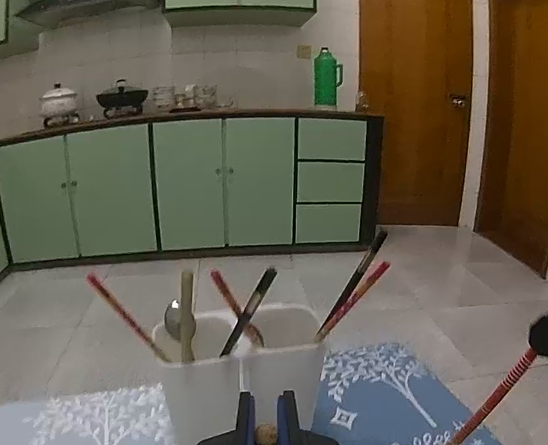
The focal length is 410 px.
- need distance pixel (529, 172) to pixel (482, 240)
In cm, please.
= 61.2
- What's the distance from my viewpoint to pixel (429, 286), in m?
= 1.890
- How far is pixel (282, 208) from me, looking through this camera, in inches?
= 85.4
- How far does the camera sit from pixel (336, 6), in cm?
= 238.2
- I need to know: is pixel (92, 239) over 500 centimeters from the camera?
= No
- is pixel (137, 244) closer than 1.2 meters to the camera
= No
